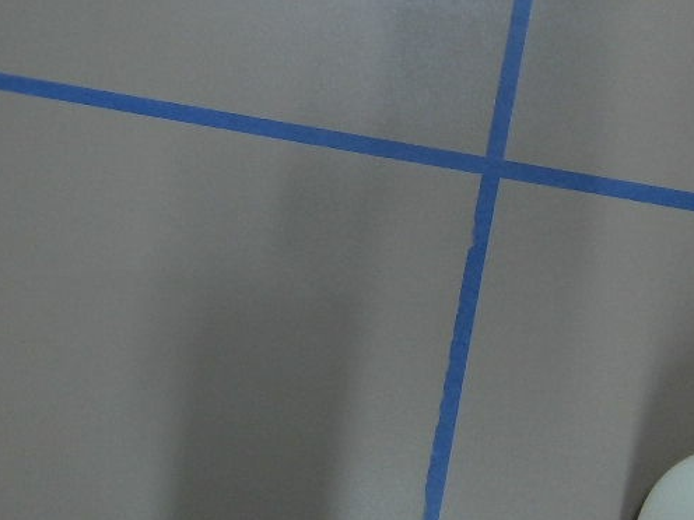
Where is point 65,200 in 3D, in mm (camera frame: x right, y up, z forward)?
(-155, 33, 357)

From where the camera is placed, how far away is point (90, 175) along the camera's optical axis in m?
0.357

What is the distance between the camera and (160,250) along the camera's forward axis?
0.354m

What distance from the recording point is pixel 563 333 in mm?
346

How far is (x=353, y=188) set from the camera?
1.158 ft

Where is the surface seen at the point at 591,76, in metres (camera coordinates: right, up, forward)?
(0.134, 0.101, 0.352)

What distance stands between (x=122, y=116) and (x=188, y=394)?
6.20 inches

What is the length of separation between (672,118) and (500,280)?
13.0 cm

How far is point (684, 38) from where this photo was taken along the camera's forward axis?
0.351 metres

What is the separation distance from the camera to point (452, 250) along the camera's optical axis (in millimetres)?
350

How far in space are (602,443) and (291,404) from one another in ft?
0.543

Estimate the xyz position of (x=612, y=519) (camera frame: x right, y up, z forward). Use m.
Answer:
(0.139, -0.136, 0.342)

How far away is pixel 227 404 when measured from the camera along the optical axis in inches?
13.77

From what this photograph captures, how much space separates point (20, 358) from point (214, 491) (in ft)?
0.419

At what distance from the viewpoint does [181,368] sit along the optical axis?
0.351 metres

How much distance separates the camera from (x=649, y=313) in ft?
1.134

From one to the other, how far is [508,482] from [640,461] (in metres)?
0.070

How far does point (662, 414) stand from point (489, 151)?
167mm
